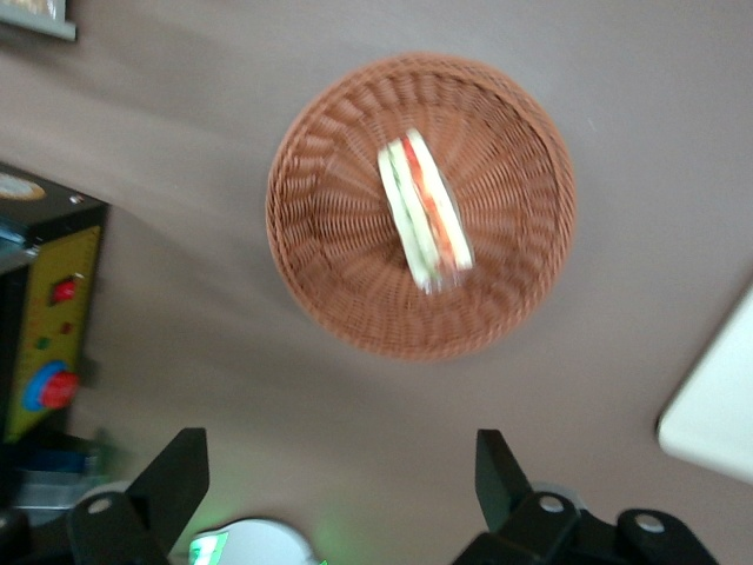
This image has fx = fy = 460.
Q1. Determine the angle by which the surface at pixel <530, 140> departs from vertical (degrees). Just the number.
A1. 31

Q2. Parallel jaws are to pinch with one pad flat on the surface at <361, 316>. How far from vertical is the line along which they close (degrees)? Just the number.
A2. 49

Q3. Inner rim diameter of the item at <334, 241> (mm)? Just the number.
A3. 276

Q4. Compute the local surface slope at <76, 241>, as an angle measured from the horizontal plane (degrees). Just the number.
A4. 88

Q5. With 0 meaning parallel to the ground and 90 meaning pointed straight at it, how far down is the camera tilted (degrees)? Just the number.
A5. 71

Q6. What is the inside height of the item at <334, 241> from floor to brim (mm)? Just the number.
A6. 45

